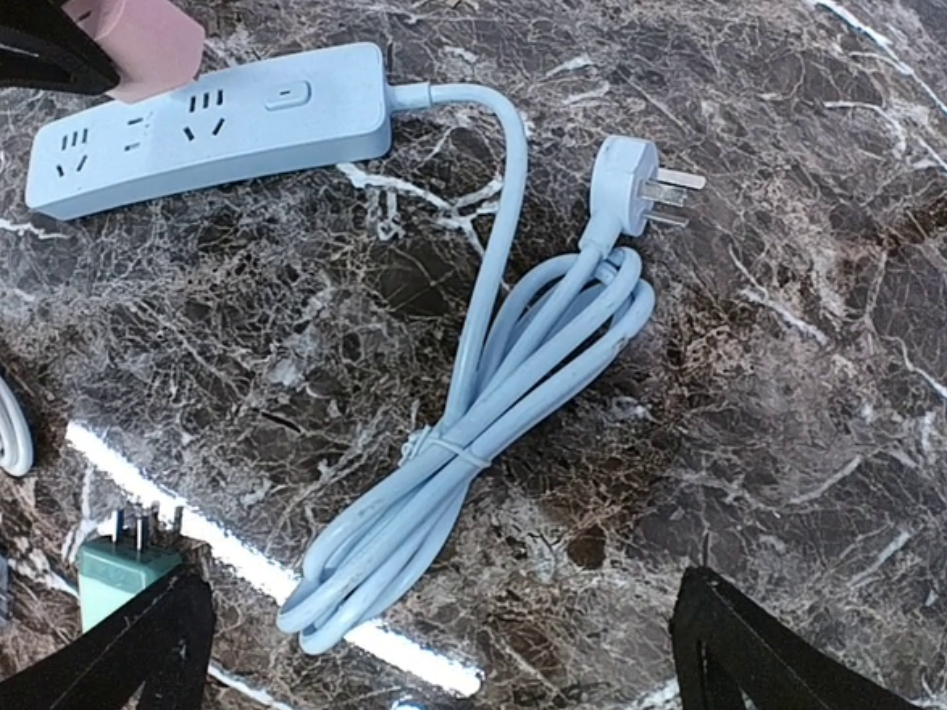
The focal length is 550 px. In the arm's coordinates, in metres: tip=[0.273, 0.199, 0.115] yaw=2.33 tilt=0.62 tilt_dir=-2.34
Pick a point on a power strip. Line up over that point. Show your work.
Power strip: pixel (305, 110)
Spot straight below the gripper: (454, 526)
Offset right in the image ≈ -0.056 m
Offset up in the image ≈ 0.149 m
Image right, in the arm's axes = (cos(yaw), sin(yaw)) = (cos(2.33), sin(2.33)) = (-0.688, 0.725)
Image up, in the arm's axes = (-sin(yaw), cos(yaw)) = (-0.725, -0.688)
Move = offset right × image right + offset up × image up = -0.056 × (-0.688, 0.725) + 0.149 × (-0.725, -0.688) = (-0.069, -0.143) m
Target = tip + move = (0.273, 0.199) + (-0.069, -0.143) = (0.204, 0.056) m
Length of the move = √((-0.069)² + (-0.143)²) = 0.159 m
Already lined up (within 0.02 m)? 0.159 ≥ 0.02, so no
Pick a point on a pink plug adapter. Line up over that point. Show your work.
Pink plug adapter: pixel (152, 41)
Spot straight below the gripper: (454, 526)
Offset right in the image ≈ -0.095 m
Offset up in the image ≈ 0.151 m
Image right, in the arm's axes = (cos(yaw), sin(yaw)) = (cos(2.33), sin(2.33)) = (-0.688, 0.725)
Image up, in the arm's axes = (-sin(yaw), cos(yaw)) = (-0.725, -0.688)
Move = offset right × image right + offset up × image up = -0.095 × (-0.688, 0.725) + 0.151 × (-0.725, -0.688) = (-0.044, -0.173) m
Target = tip + move = (0.273, 0.199) + (-0.044, -0.173) = (0.229, 0.026) m
Length of the move = √((-0.044)² + (-0.173)²) = 0.179 m
Already lined up (within 0.02 m)? 0.179 ≥ 0.02, so no
